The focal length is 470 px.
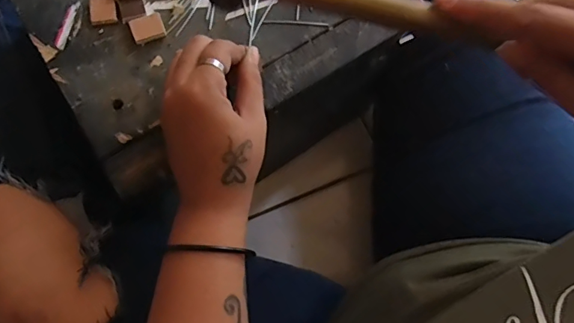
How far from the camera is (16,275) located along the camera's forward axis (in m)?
0.35

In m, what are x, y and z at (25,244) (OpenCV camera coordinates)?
(-0.210, 0.067, 0.360)

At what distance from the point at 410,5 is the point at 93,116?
237 millimetres

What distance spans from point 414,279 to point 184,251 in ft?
0.53

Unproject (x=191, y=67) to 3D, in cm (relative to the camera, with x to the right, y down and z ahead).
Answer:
(-6.1, -6.0, 29.4)

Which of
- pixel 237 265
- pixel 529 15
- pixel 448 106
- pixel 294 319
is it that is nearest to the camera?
pixel 529 15

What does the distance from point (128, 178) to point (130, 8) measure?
0.14 m

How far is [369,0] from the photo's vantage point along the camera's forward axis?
23.8cm

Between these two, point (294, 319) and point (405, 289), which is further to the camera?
point (294, 319)

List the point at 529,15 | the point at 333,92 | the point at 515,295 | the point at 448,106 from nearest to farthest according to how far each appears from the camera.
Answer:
the point at 515,295 < the point at 529,15 < the point at 448,106 < the point at 333,92

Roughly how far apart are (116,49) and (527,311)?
0.32m

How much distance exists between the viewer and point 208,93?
0.928 ft

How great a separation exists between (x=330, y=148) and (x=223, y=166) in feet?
0.99

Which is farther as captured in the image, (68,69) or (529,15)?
(68,69)

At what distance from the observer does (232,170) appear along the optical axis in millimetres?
292

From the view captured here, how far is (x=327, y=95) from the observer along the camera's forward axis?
0.56 m

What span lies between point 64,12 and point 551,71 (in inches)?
13.50

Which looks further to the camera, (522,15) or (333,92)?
(333,92)

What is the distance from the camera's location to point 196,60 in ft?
0.97

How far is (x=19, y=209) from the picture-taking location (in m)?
0.37

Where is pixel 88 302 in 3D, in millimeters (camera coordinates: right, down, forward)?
(-152, 108, 345)

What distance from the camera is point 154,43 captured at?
36.4cm

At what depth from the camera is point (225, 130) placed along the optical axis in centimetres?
28.7
